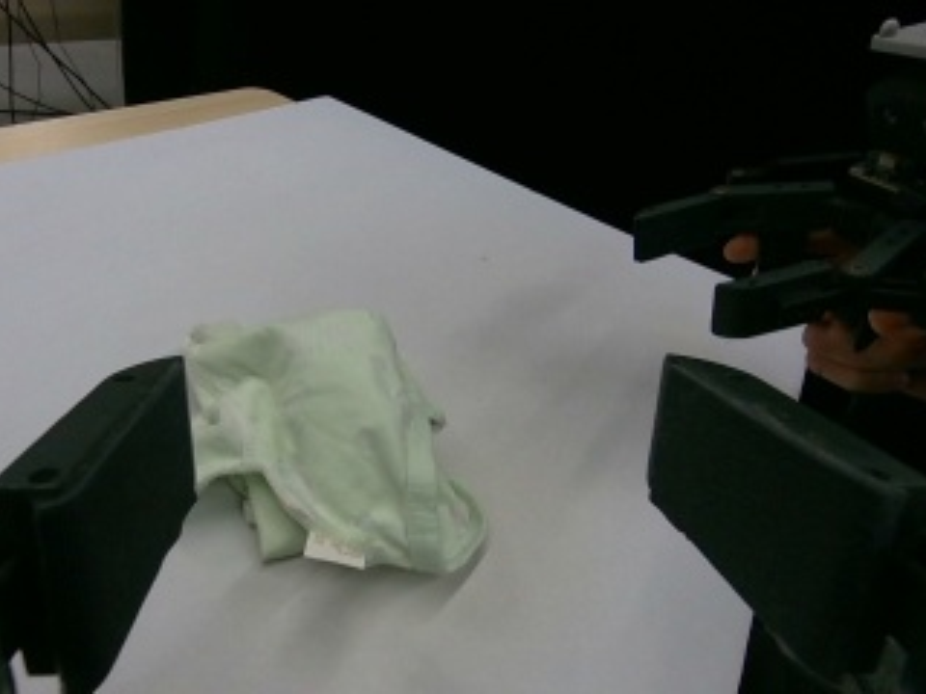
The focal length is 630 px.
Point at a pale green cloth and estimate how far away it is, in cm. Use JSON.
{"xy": [316, 423], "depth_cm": 25.0}
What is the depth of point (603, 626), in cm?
25.4
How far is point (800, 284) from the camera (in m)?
0.228
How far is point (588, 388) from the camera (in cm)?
37.1
